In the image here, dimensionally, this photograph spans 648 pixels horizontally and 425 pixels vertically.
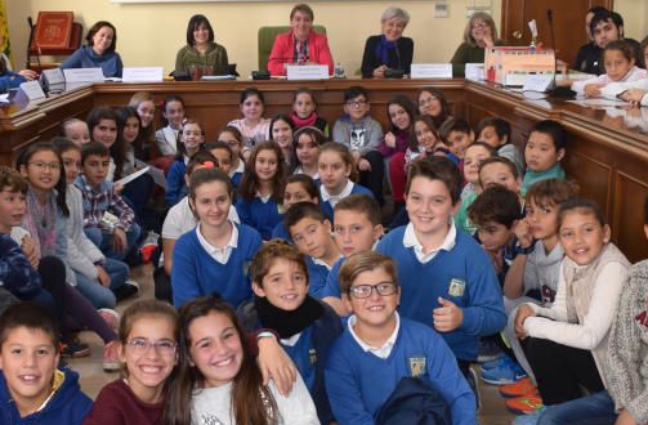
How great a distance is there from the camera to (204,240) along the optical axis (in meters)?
3.40

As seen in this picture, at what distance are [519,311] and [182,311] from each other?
48.9 inches

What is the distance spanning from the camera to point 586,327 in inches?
113

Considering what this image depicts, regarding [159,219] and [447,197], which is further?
[159,219]

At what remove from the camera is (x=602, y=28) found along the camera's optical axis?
7.39 m

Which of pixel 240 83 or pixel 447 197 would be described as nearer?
pixel 447 197

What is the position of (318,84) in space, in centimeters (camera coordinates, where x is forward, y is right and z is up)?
(696, -4, 82)

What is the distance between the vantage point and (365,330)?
8.28ft

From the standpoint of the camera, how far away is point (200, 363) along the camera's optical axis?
2.26m

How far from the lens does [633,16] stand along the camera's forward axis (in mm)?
9702

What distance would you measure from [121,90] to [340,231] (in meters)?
4.10

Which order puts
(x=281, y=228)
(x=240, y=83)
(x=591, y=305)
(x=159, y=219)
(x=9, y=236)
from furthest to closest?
(x=240, y=83) → (x=159, y=219) → (x=281, y=228) → (x=9, y=236) → (x=591, y=305)

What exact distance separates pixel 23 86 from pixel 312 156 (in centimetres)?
157

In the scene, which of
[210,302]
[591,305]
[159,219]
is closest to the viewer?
[210,302]

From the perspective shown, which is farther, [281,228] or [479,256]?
[281,228]

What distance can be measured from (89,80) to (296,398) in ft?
16.7

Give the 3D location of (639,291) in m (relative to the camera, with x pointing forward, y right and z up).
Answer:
(2.73, 0.79, -0.20)

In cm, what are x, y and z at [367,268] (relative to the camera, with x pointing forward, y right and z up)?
(246, 10, -13)

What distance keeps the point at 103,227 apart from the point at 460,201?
1676 mm

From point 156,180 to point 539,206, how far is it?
121 inches

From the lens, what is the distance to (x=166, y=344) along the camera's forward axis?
224 centimetres

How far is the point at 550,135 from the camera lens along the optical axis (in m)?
4.38

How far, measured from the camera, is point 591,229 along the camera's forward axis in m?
3.02
